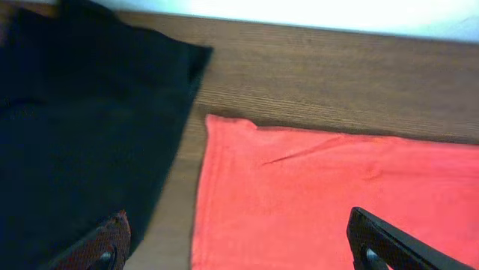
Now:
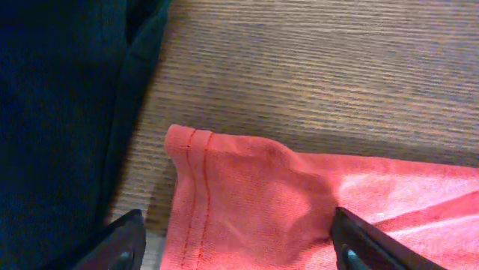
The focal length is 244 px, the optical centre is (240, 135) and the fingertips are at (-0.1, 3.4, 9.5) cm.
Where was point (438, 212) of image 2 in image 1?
[313, 149]
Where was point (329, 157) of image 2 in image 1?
[269, 127]
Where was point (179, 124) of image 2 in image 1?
[210, 114]
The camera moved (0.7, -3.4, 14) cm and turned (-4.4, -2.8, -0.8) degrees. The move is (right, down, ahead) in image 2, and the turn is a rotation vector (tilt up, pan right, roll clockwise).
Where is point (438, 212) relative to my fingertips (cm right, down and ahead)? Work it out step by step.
In image 1: (313, 149)
Lens distortion: small
Without the rotation = (313, 149) rotated by (4.4, 2.8, 0.8) degrees = (326, 131)
Parallax in x = 326 - 438 = -112 px
Pixels from centre = 326 - 240 = 86 px
Depth = (focal length * move right - pixels from centre * move ahead) / parallax = (244 * 0.7 - 86 * 14) / (-112) = (170.8 - 1204) / (-112) = -1033.2 / (-112) = 9.2 cm
Right of the camera ~ 7.6 cm
Down from the camera ~ 3.0 cm
From the fingertips = (right, down, depth) - fingertips = (7.6, 3.0, 9.2) - (-0.1, 3.4, 9.5) = (7.7, -0.4, -0.3) cm
Between the fingers? no
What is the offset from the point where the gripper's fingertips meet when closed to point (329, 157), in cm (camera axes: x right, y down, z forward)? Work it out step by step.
In image 1: (269, 127)
Lens distortion: small
Without the rotation = (269, 127) rotated by (4.4, 2.8, 0.8) degrees = (282, 109)
Parallax in y = 109 - 157 = -48 px
Pixels from centre = 109 - 135 = -26 px
Depth = (focal length * move down - pixels from centre * move ahead) / parallax = (244 * (-3.4) - (-26) * 14) / (-48) = (-829.6 - (-364)) / (-48) = -465.6 / (-48) = 9.7 cm
Right of the camera = (x - centre x) * depth / focal length = (329 - 240) * 9.7 / 244 = 3.5 cm
Down from the camera = (y - centre y) * depth / focal length = (157 - 135) * 9.7 / 244 = 0.9 cm
From the fingertips = (right, down, depth) - fingertips = (3.5, 0.9, 9.7) - (-0.1, 3.4, 9.5) = (3.6, -2.5, 0.2) cm
Between the fingers? no
